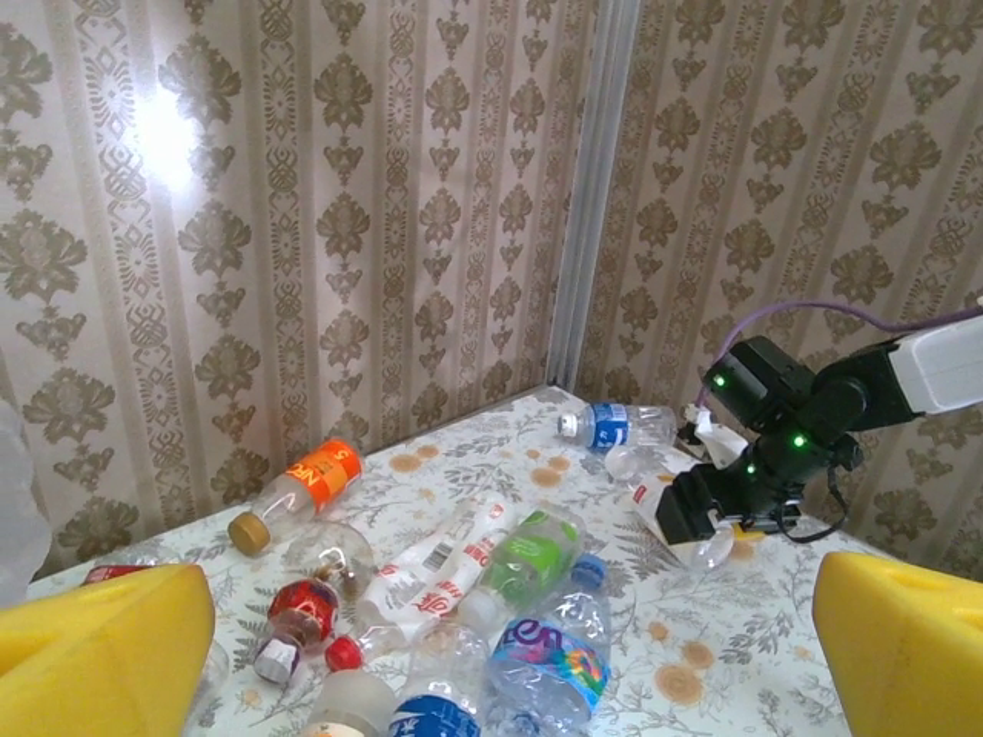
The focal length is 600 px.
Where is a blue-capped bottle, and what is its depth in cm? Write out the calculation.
Location: (441, 691)
Endpoints: (408, 677), (481, 684)
Span in pixels = √((481 − 408)² + (684 − 677)²) = 73 px
Physical span ≈ 5.6 cm
Depth = focal length × physical span ÷ span in pixels = 600 × 5.6 ÷ 73 = 46.0 cm
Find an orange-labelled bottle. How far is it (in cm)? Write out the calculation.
Location: (323, 475)
Endpoints: (234, 544), (354, 451)
Span in pixels = √((354 − 234)² + (544 − 451)²) = 152 px
Physical span ≈ 15.5 cm
Depth = focal length × physical span ÷ span in pixels = 600 × 15.5 ÷ 152 = 61.2 cm
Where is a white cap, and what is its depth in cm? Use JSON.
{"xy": [569, 421], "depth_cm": 82.3}
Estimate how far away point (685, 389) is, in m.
0.91
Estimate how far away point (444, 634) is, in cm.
46.9
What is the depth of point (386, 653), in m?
0.51
